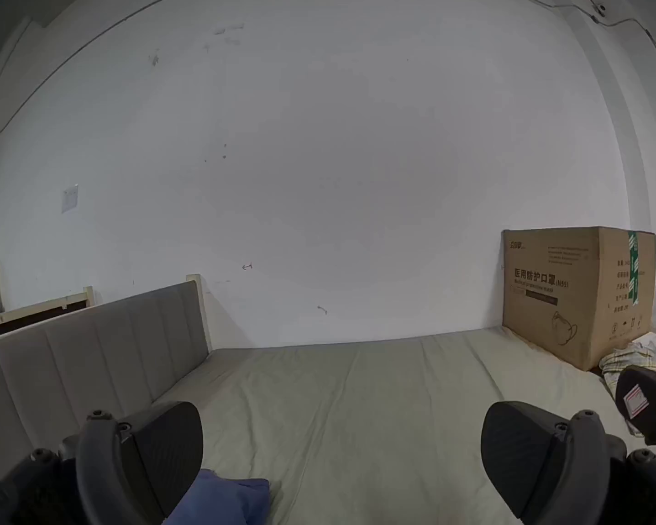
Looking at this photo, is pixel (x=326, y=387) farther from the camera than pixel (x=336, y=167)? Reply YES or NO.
NO
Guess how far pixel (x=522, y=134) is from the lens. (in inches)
around 41.4in
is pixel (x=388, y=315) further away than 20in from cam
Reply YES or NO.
YES
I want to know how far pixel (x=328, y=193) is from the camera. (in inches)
around 44.6in
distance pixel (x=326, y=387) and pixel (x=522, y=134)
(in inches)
around 61.7in
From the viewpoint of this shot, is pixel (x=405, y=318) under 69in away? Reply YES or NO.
YES
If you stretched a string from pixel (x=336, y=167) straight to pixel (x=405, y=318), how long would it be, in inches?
around 29.9in
